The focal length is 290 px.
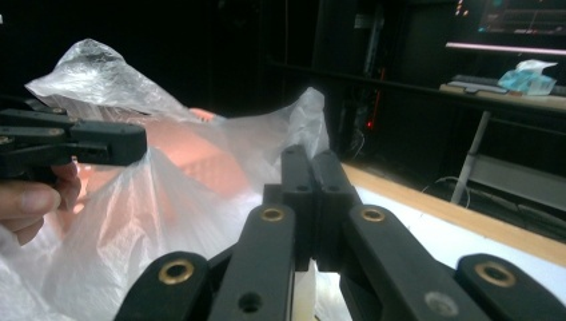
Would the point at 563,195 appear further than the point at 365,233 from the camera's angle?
Yes

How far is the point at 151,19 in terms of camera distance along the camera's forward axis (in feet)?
3.668

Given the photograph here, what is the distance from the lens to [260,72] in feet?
4.945

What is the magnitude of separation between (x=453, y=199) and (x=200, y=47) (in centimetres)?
151.0

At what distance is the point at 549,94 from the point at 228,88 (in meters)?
1.333

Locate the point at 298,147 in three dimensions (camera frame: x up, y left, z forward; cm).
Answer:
(0.5, -0.6, 11.5)

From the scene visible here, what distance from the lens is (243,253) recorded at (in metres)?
0.058

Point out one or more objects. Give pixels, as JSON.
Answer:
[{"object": "bag", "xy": [166, 221]}]

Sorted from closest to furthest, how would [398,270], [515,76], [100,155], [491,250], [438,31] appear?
[398,270] → [100,155] → [491,250] → [515,76] → [438,31]

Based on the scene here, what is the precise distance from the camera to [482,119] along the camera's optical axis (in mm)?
1379

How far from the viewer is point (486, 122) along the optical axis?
1.374 metres

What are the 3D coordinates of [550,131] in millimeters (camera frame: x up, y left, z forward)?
(124, -1169, 1256)

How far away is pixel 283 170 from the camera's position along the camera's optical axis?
0.091 metres

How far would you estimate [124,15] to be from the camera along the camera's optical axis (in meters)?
1.043

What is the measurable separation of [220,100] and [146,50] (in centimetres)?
44.5

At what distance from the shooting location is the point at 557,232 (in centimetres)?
135.0

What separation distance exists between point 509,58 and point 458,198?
2.375 ft

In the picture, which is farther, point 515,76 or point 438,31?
point 438,31
